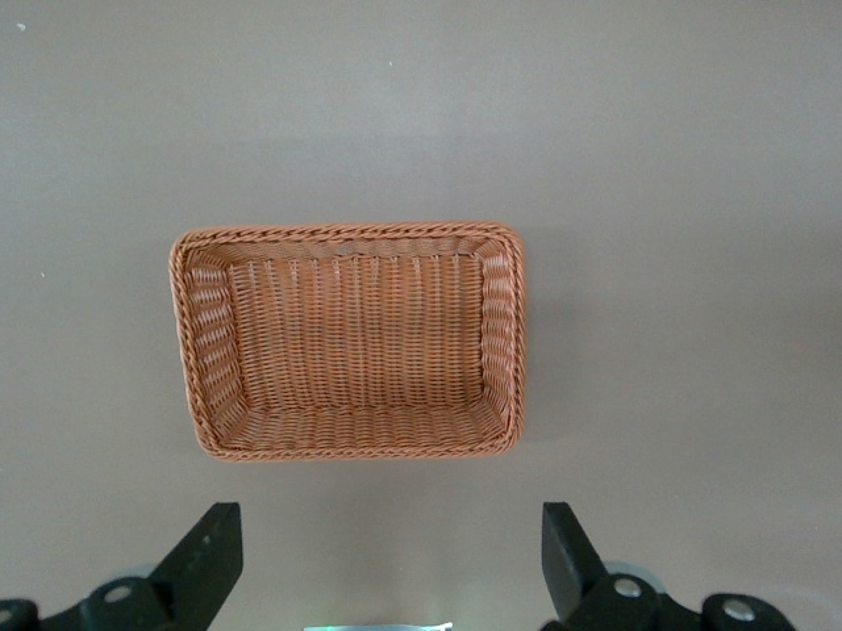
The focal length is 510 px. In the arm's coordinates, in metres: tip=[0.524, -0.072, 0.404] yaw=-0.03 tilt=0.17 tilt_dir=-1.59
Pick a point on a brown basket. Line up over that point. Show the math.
Brown basket: at (337, 341)
Going straight down, the gripper lands at: (414, 284)
Gap right in the image ~ -0.087 m
Gap up in the image ~ -0.061 m
Image right, in the arm's axes = (cos(yaw), sin(yaw)) = (cos(-0.03), sin(-0.03)) = (1.000, -0.030)
Image up, in the arm's axes = (-sin(yaw), cos(yaw)) = (0.030, 1.000)
Move = gap right * image right + gap up * image up = -0.087 * (1.000, -0.030) + (-0.061) * (0.030, 1.000) = (-0.089, -0.058) m
New position = tip + move = (0.524, -0.072) + (-0.089, -0.058) = (0.435, -0.130) m
Distance to move = sqrt((-0.089)**2 + (-0.058)**2) = 0.106 m
Lined up to begin with (within 0.02 m)? 0.106 >= 0.02, so no
